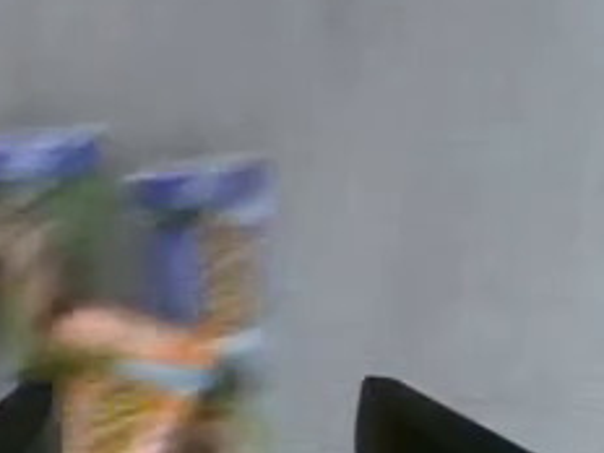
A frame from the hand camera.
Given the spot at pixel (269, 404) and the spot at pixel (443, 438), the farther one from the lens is the spot at pixel (269, 404).
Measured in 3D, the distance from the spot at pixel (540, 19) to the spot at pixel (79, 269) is 15.9cm.
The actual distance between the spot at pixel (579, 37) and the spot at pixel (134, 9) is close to 13.6cm.
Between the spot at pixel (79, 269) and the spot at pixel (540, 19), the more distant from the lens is the spot at pixel (540, 19).
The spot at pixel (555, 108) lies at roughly 27.5cm from the camera.
